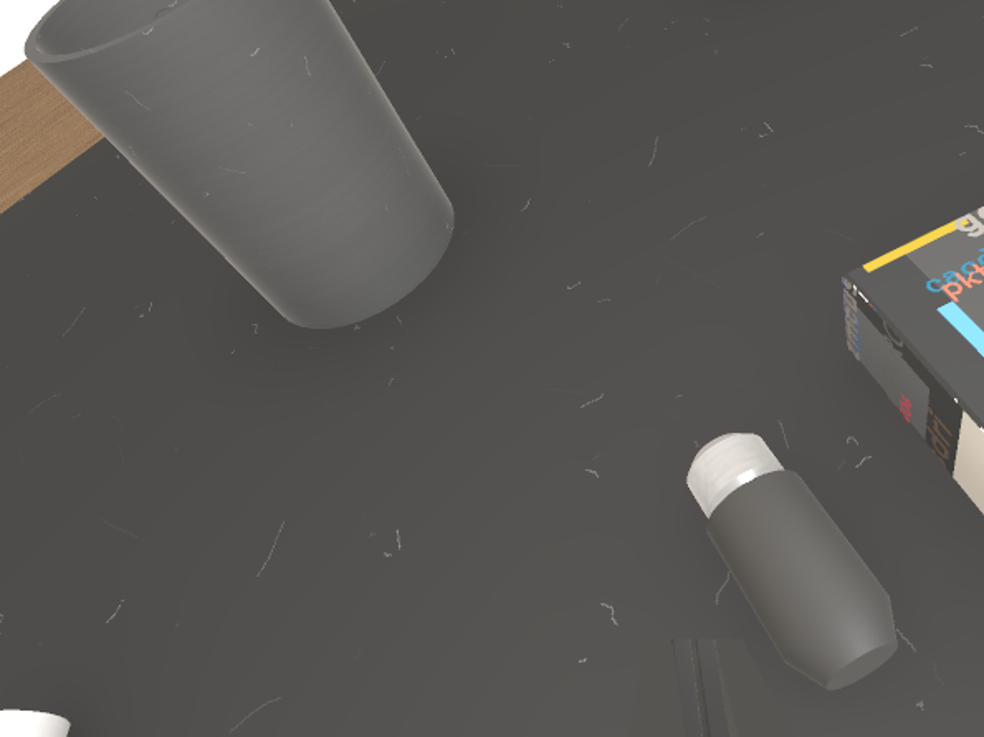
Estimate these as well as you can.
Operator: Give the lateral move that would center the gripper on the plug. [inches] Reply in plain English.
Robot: 0.8 inches to the right, approximately.
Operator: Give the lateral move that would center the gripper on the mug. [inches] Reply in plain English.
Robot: 3.9 inches to the left, approximately.
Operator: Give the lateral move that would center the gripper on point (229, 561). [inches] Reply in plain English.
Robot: 4.3 inches to the left, approximately.
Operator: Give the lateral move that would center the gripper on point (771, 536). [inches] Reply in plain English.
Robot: 0.7 inches to the right, approximately.
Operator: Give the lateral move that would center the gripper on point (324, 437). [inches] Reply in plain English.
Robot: 3.6 inches to the left, approximately.
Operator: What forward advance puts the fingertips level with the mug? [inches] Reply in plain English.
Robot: Roughly 4.3 inches ahead of the tips.
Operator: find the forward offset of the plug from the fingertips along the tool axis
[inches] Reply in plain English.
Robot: Close to 1.1 inches.
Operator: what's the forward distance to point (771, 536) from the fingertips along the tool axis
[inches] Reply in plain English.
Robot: Approx. 1.3 inches.
